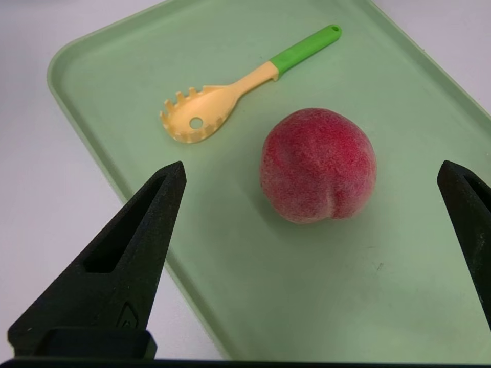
Query: The fuzzy red-pink round peach — how wide is it in reality? I need it in centimetres. Number only.
Result: 6.7
Query: Estimate the real-world distance between the fuzzy red-pink round peach located at [318, 164] and the green handle located at [293, 55]. I need it in centimetres. Number only.
Result: 13.4
Query: The green handle is how far from the camera? I need it in centimetres. Number only.
Result: 26.7
